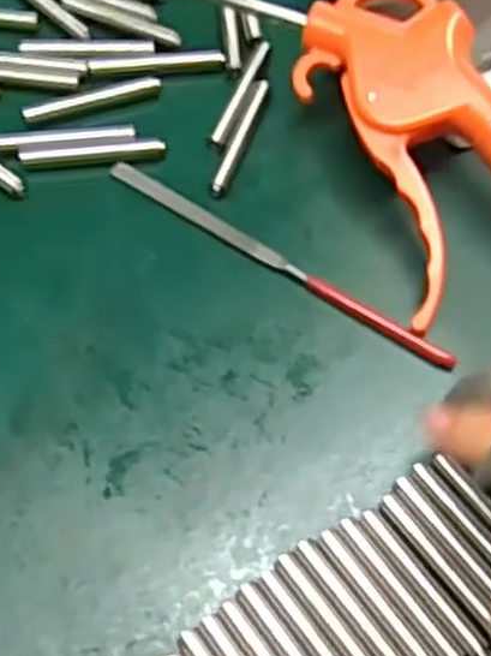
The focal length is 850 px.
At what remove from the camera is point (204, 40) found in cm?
38.8

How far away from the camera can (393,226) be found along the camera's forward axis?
346 millimetres

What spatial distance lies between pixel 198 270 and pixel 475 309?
113 mm

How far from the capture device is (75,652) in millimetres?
272

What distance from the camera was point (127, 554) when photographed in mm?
286

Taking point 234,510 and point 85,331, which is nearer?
point 234,510

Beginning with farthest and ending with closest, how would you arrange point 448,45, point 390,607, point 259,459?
point 448,45 → point 259,459 → point 390,607

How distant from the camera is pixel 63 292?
334 mm

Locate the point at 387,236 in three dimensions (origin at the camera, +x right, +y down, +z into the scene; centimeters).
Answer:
(5.7, -3.7, 34.4)

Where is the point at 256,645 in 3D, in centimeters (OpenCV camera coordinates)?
(0.3, 10.1, 26.4)

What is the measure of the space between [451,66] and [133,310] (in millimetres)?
155

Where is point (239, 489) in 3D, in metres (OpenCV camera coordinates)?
(-0.002, 0.057, 0.295)

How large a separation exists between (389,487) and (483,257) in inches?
4.56

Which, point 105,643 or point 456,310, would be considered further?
point 456,310

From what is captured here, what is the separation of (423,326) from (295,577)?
0.103 m

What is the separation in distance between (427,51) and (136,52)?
0.425 ft

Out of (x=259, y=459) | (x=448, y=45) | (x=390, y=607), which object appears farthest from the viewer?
(x=448, y=45)

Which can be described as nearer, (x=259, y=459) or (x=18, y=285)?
(x=259, y=459)

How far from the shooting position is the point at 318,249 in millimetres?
347

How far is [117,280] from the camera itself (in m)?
0.335

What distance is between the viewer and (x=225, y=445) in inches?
11.93

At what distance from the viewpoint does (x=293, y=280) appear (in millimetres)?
332

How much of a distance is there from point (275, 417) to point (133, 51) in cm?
18.3
